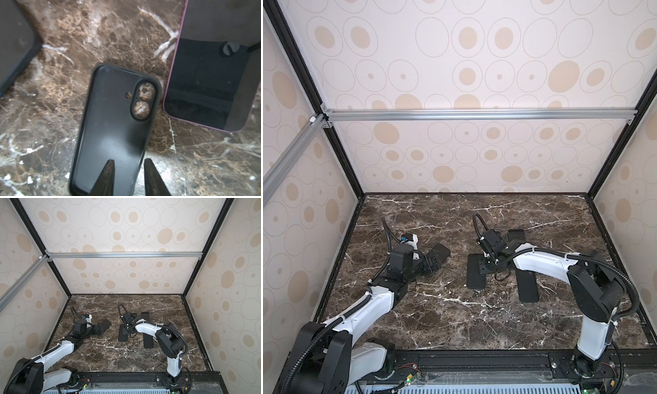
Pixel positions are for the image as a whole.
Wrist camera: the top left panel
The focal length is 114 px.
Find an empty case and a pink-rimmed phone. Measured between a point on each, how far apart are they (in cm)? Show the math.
Empty case: at (111, 122), depth: about 12.7 cm
Pink-rimmed phone: at (222, 69), depth: about 9.8 cm
Difference in the image plane: about 11.1 cm
Depth difference = 12.7 - 9.8 = 2.9 cm
Total distance = sqrt(difference in the image plane^2 + depth difference^2) = sqrt(11.1^2 + 2.9^2) = 11.5 cm
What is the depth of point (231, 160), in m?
0.107
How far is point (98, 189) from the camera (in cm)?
6.4
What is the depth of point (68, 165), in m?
0.142
